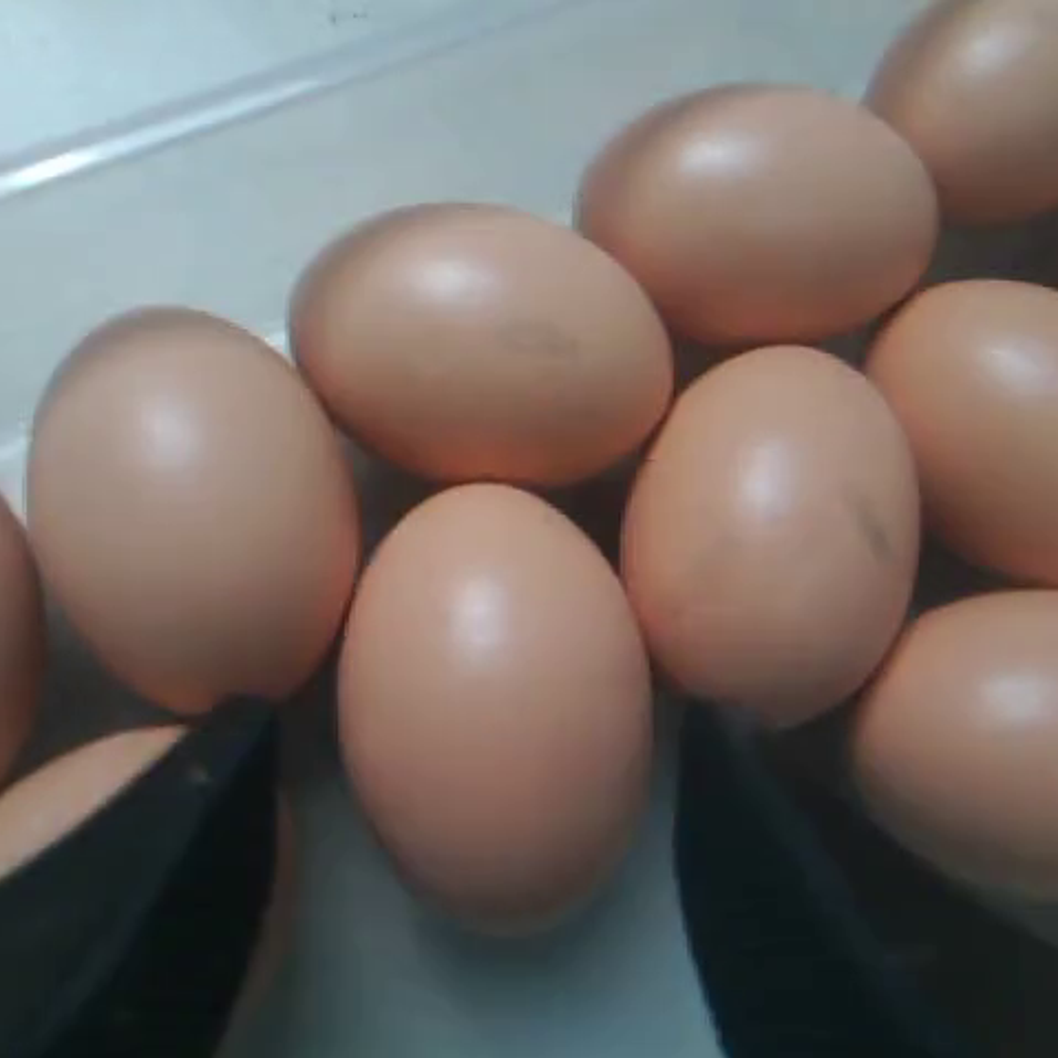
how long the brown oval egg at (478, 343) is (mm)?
57

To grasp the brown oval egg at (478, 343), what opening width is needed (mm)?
40

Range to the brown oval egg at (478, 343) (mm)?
151

